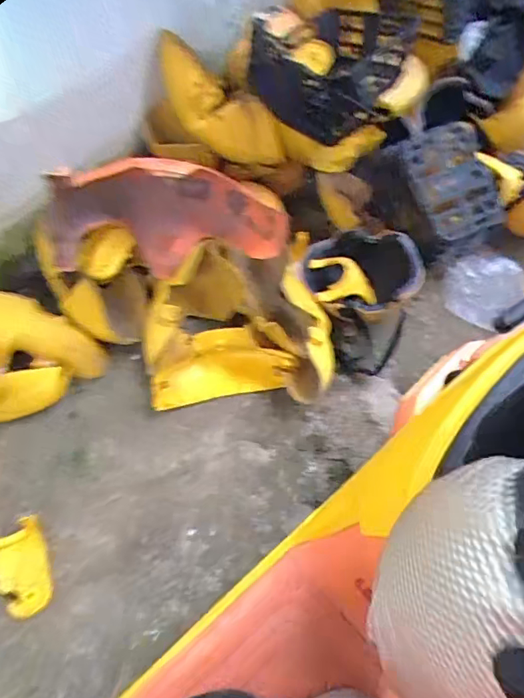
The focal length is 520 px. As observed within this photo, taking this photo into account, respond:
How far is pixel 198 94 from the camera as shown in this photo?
1120 millimetres

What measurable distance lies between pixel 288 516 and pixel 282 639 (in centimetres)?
38.7

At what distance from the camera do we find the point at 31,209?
1.076m

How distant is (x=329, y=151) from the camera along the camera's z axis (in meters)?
1.275

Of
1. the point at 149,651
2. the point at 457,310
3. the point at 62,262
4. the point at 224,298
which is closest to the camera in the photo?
the point at 149,651

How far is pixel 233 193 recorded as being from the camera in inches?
43.96

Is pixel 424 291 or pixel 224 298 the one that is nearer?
pixel 224 298

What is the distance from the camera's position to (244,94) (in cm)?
115.3

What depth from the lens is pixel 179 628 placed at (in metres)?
0.961

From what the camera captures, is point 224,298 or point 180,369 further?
point 224,298

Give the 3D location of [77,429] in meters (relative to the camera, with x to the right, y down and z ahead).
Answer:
(-0.385, 0.169, 1.091)

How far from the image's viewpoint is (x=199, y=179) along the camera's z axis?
42.63 inches

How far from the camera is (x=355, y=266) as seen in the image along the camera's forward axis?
48.50 inches

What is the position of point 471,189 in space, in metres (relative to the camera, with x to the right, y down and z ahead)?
(0.509, -0.388, 1.272)

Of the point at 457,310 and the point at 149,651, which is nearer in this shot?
the point at 149,651

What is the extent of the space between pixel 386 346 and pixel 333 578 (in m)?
0.666

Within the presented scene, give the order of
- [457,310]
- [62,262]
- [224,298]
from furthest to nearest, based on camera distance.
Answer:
1. [457,310]
2. [224,298]
3. [62,262]

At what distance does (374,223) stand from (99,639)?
110.2 cm

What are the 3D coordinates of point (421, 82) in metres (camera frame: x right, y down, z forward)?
(0.428, -0.718, 1.404)

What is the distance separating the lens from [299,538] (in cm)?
77.7

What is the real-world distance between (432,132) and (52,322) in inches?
40.43

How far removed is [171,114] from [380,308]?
0.636 metres

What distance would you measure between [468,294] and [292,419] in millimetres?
561
